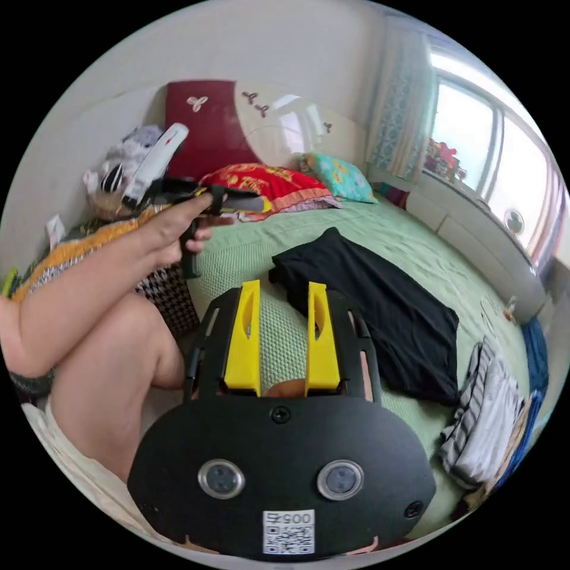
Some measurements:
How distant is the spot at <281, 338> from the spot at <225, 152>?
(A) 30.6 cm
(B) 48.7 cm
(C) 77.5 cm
(C)
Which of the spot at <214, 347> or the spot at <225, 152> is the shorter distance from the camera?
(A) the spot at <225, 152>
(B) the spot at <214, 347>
(B)
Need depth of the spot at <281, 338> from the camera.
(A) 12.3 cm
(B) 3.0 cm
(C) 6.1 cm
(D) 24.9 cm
(D)
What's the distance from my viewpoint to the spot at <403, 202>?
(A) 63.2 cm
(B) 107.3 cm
(B)
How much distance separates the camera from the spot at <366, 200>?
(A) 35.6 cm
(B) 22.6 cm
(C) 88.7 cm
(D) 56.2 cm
(C)
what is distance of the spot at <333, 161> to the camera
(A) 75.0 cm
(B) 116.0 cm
(A)
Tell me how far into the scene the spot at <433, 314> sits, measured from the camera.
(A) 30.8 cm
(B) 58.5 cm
(A)
